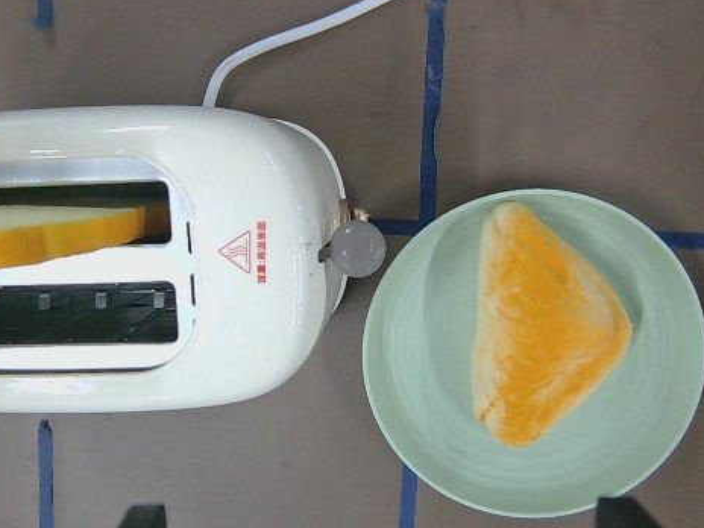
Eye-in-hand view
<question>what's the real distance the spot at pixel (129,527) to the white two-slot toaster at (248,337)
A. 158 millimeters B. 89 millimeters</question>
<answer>A</answer>
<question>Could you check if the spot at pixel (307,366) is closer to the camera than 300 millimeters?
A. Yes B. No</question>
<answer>B</answer>
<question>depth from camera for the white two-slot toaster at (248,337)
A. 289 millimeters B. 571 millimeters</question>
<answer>A</answer>
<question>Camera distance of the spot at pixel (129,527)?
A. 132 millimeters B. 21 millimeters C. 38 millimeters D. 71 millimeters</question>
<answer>A</answer>
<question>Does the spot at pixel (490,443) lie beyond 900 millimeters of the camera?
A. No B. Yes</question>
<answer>A</answer>
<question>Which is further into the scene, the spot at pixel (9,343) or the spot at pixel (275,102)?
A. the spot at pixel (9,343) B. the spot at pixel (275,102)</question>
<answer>B</answer>
